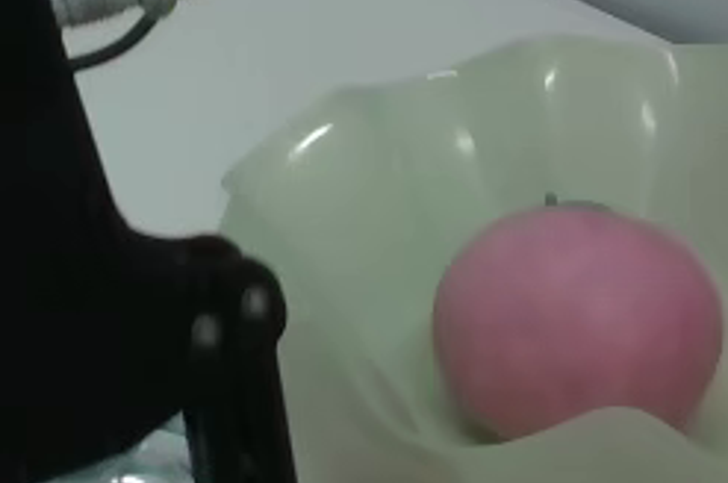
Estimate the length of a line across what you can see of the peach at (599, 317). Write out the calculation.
Physical span ≈ 6.8 cm
Edge pixels: (433, 329), (724, 309)
Apparent span = √((724 - 433)² + (329 - 309)²) = 292 px
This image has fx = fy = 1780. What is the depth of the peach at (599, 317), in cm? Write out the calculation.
Distance from the camera = focal length × physical span / apparent span = 1780 × 6.8 / 292 = 41.5 cm
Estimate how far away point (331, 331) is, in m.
0.41
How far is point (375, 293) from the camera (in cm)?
49.8
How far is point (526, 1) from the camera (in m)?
0.72
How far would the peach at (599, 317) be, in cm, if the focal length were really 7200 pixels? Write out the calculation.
Distance from the camera = focal length × physical span / apparent span = 7200 × 6.8 / 292 = 167.7 cm
